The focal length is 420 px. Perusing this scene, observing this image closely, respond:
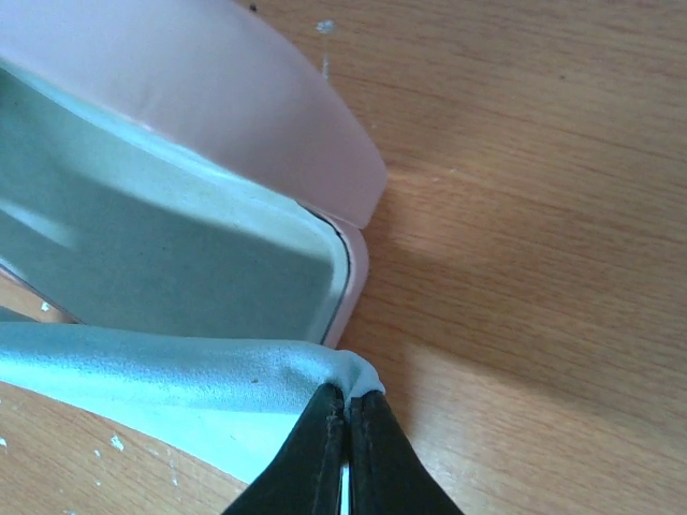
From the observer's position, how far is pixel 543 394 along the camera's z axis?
4.13 inches

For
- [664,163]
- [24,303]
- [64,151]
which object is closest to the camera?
[664,163]

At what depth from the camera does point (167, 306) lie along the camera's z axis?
139 mm

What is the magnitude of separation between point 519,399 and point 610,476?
27 millimetres

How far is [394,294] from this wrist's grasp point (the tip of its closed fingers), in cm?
3.2

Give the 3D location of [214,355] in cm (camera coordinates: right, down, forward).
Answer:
(-3.2, 2.5, 10.3)

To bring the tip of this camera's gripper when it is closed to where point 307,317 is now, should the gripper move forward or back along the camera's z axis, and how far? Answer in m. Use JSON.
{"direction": "forward", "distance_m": 0.025}

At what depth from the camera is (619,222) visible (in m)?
0.095

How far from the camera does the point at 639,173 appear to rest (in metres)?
0.093

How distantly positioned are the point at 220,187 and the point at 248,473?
8.7 cm

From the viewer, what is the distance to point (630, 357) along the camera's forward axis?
9.8cm

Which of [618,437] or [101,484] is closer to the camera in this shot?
[618,437]

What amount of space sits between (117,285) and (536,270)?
0.134 meters

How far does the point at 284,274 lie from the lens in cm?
12.2

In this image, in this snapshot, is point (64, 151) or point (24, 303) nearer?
point (64, 151)

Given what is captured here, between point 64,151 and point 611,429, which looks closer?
point 611,429

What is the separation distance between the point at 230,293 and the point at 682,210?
0.387 feet

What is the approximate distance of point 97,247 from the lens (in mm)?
147

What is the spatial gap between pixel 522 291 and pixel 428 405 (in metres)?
0.040

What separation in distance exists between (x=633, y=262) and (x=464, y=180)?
43mm

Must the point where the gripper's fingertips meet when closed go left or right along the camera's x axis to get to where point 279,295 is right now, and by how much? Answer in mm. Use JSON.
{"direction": "left", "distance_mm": 20}

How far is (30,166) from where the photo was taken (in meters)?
0.152

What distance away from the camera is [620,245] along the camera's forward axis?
96mm

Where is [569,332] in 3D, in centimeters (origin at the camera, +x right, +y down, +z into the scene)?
(5.5, 1.9, 10.1)

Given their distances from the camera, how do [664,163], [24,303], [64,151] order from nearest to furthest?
1. [664,163]
2. [64,151]
3. [24,303]

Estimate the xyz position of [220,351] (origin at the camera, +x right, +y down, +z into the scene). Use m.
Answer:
(-0.030, 0.024, 0.104)

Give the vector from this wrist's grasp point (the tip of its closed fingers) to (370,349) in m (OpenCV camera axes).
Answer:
(0.006, -0.006, 0.023)
